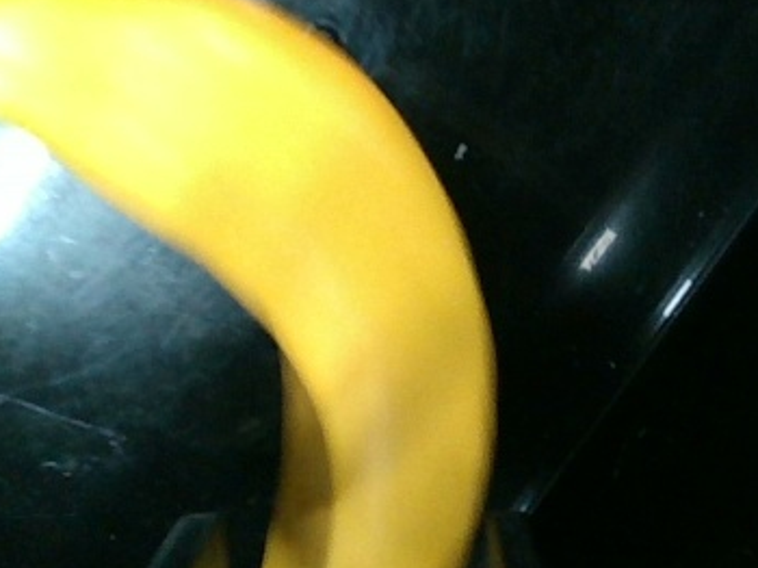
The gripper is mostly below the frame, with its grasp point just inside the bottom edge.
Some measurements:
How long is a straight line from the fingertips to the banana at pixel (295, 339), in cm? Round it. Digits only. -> 5
